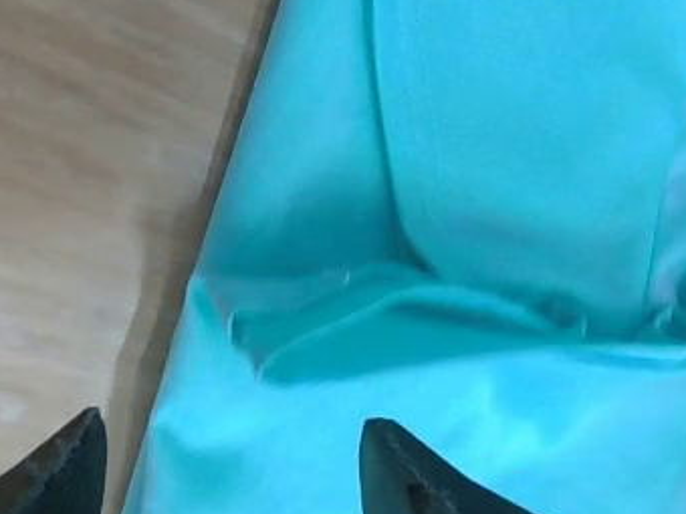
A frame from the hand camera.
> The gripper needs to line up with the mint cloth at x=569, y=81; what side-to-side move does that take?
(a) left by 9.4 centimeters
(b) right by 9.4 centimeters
b
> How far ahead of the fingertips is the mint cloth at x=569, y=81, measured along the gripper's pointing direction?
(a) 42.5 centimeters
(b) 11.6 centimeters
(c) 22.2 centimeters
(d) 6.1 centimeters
b
